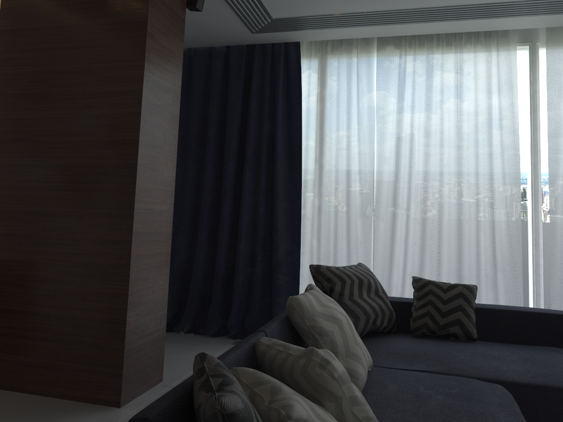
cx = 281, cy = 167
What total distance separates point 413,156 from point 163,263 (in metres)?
2.17

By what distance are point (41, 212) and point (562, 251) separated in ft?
11.7

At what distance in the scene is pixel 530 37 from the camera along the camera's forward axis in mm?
3904

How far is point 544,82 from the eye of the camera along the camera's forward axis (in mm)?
3929

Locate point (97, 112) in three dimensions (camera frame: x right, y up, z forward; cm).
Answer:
(-105, 31, 277)

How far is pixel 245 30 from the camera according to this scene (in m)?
4.01

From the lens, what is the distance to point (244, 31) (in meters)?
4.03

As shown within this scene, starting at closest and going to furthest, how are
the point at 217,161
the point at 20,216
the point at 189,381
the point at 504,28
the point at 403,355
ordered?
the point at 189,381 < the point at 403,355 < the point at 20,216 < the point at 504,28 < the point at 217,161

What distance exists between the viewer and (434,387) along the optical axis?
2.09 meters

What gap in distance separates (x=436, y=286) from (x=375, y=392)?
52.3 inches

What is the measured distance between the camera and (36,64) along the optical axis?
2.92 meters

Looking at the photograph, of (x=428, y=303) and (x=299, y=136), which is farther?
(x=299, y=136)

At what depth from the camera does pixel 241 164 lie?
431 cm

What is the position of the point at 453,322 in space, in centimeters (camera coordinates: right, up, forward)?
(105, -95, 296)

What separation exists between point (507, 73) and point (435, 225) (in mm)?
1325

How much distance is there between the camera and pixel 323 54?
4.23 m

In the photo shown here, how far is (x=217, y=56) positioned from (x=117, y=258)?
7.67 feet

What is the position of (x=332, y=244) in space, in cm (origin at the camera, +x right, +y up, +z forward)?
(42, -64, 406)

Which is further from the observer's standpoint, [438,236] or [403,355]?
[438,236]

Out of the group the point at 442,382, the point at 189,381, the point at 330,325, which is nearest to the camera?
the point at 189,381

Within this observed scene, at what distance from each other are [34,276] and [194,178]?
1.79 metres

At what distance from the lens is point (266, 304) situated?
412cm

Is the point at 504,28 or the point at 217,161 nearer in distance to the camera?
the point at 504,28
